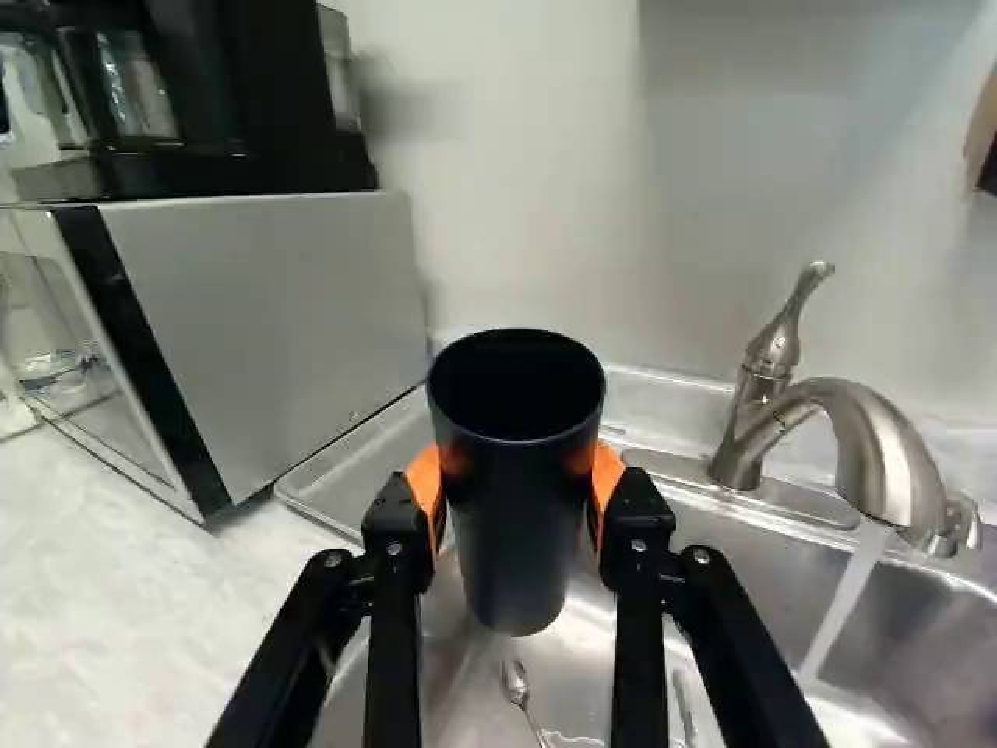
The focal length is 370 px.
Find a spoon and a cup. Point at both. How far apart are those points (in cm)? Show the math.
Spoon: at (514, 670), depth: about 46.0 cm
Cup: at (517, 396), depth: about 19.8 cm
Gap in the image plane: about 34.6 cm
Depth gap = 46.0 - 19.8 = 26.2 cm
Total distance = sqrt(gap in the image plane^2 + depth gap^2) = sqrt(34.6^2 + 26.2^2) = 43.4 cm
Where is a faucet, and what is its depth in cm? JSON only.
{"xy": [888, 476], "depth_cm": 20.4}
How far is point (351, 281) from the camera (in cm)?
46.8
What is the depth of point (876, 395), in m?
0.24
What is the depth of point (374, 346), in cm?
53.0
